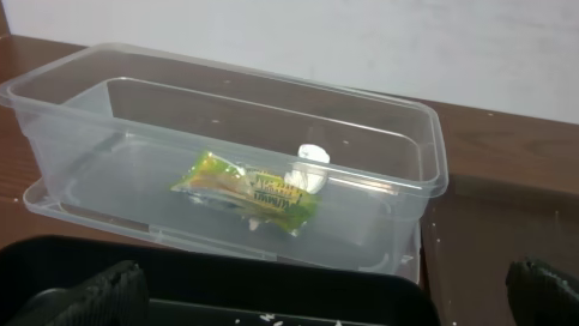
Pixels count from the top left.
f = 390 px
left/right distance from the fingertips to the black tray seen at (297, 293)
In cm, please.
I'd say 1.8 centimeters left.

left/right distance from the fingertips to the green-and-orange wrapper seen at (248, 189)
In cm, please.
I'd say 5.4 centimeters left.

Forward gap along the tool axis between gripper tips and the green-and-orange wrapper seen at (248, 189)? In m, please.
0.161 meters from the fingertips.

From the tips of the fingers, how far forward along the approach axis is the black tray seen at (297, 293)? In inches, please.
Around 4.7 inches to go.

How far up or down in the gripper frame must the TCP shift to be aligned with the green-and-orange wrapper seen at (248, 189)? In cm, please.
Shift 7.9 centimeters down.

